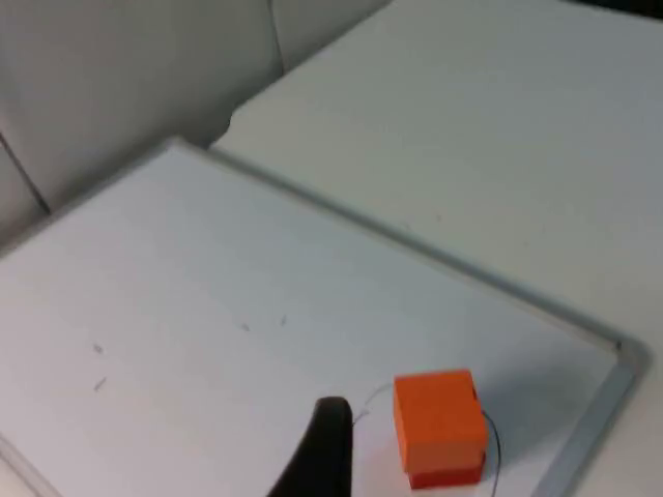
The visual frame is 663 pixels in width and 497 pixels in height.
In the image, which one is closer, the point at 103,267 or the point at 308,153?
the point at 103,267

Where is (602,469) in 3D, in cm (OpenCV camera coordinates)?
(19.6, 15.4, 47.1)

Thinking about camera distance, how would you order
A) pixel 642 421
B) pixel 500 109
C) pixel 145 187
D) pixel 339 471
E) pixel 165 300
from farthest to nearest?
pixel 500 109 → pixel 145 187 → pixel 165 300 → pixel 642 421 → pixel 339 471

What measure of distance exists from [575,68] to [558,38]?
79mm

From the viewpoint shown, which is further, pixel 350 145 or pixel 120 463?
pixel 350 145

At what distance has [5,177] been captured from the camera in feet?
2.229

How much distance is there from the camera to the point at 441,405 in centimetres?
40.2

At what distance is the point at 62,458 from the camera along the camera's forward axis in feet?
1.670

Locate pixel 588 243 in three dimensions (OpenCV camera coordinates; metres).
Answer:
(0.247, -0.016, 0.623)

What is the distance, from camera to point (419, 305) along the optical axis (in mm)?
582

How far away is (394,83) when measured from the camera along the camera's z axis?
84.6 cm

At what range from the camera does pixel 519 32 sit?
90.0cm

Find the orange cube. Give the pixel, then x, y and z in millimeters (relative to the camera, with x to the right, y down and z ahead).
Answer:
[437, 417], at (64, 98, 397)

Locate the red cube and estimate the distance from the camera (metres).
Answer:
(449,478), 0.452 metres

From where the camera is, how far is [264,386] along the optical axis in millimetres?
536

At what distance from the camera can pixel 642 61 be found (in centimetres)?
82.3

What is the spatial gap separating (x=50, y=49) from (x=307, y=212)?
1.006 feet

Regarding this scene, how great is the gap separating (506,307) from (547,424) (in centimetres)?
11.6

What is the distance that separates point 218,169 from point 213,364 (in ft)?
0.897
